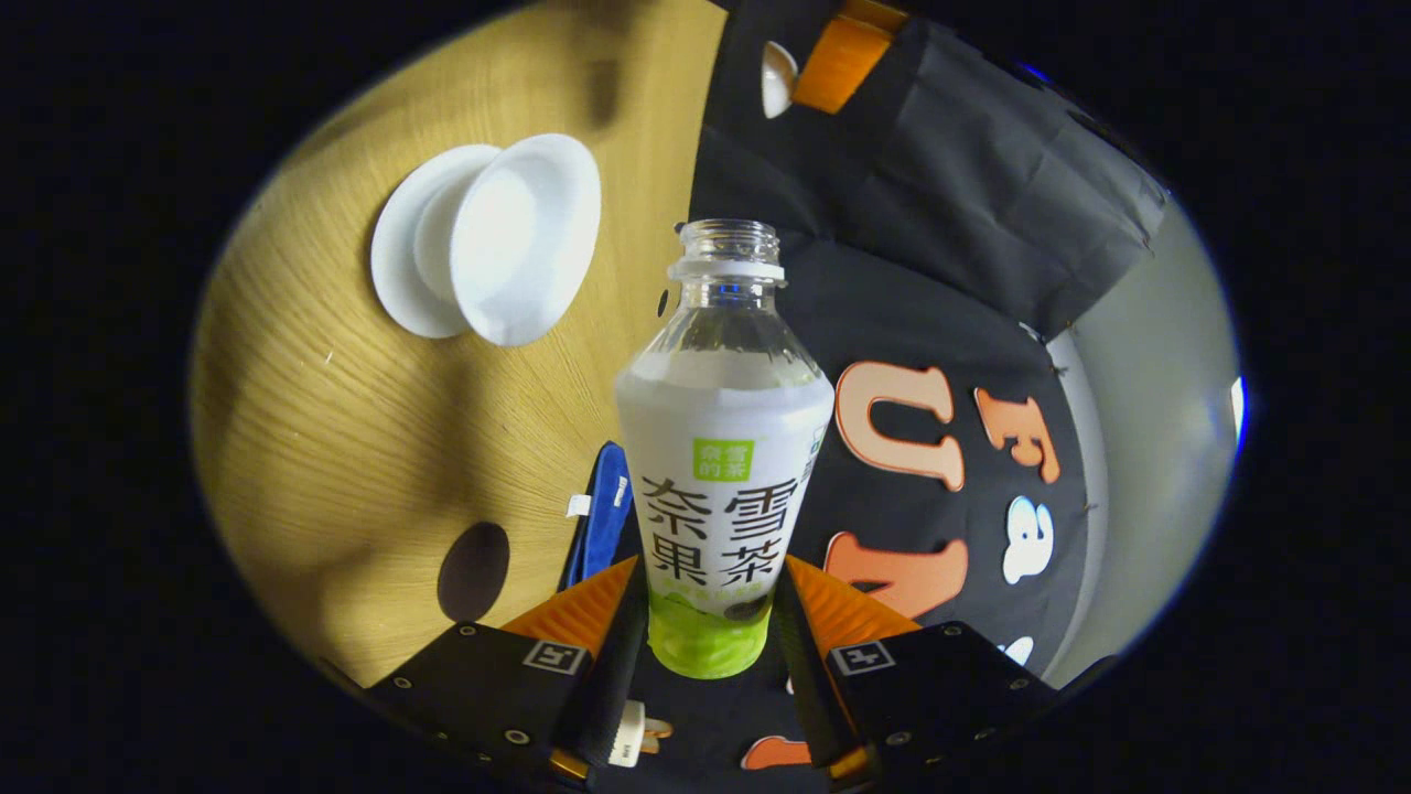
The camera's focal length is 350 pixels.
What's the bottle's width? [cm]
4.7 cm
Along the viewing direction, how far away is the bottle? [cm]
7.0 cm
